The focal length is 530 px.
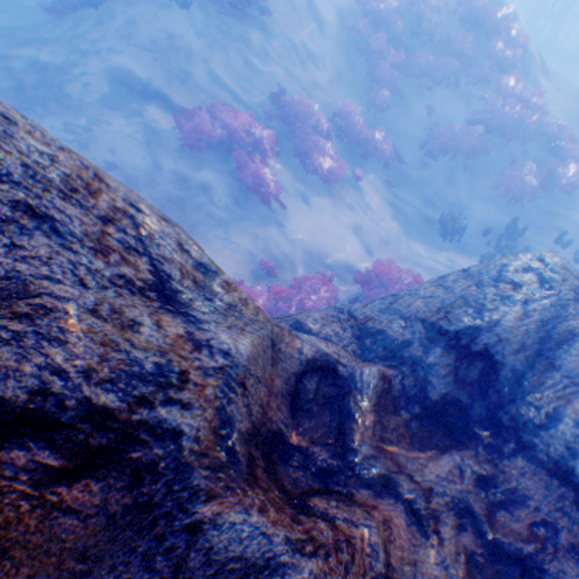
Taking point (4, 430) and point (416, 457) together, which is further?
point (416, 457)

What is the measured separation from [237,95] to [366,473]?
12592 mm

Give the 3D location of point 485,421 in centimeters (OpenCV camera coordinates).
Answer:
(201, 134, 518)

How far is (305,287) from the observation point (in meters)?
10.6

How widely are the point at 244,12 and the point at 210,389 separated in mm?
14548

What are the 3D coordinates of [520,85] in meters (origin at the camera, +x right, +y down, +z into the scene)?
(7.96, -6.99, 17.55)

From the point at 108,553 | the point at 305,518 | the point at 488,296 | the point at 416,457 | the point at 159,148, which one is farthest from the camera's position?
the point at 159,148

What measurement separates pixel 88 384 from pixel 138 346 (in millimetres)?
318

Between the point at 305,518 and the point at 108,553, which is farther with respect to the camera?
the point at 305,518

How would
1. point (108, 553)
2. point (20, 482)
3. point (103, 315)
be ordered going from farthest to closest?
point (103, 315)
point (108, 553)
point (20, 482)

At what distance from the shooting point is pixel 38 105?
13011 millimetres

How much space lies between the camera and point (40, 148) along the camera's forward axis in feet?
9.65

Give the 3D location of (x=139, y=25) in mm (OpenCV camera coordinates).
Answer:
(-3741, -6743, 14201)

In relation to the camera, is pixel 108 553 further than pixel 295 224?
No

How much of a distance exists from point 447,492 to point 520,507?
81 cm

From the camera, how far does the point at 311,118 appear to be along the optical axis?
1463 cm

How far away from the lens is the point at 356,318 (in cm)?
576

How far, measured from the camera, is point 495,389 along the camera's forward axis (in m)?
5.24

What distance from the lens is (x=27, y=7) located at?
17030 millimetres

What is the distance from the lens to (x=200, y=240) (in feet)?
37.2

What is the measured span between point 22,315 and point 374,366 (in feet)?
10.0

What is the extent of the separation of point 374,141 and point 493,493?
1287 centimetres

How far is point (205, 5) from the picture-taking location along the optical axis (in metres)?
15.2
